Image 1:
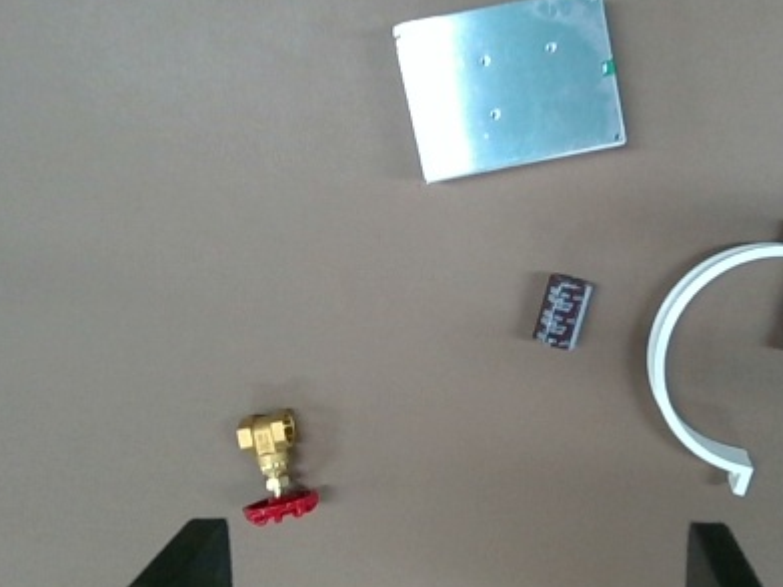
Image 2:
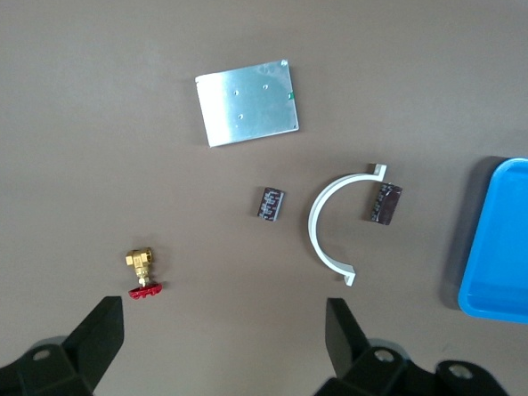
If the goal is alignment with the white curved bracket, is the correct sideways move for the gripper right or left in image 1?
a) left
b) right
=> b
